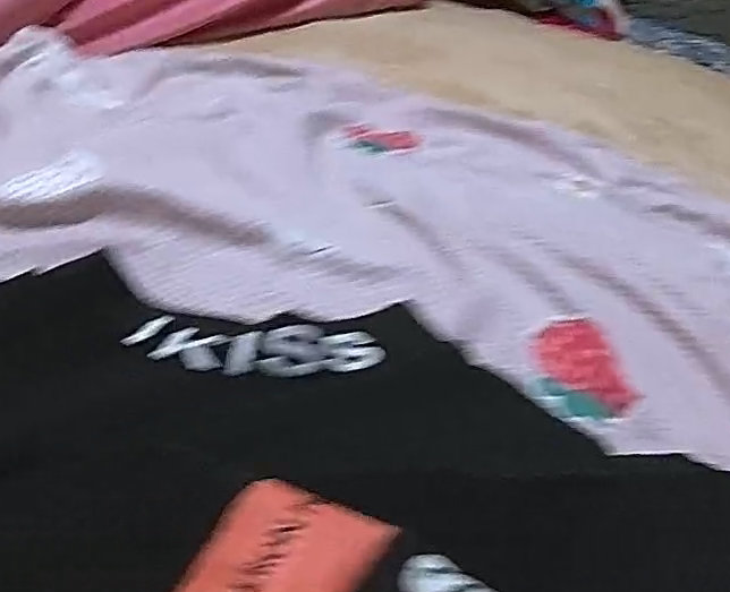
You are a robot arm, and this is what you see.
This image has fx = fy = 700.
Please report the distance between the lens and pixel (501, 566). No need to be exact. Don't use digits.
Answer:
Eighteen centimetres
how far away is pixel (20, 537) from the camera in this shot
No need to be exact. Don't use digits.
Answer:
Seventeen centimetres
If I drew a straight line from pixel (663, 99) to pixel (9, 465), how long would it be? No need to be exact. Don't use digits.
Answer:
One hundred five centimetres
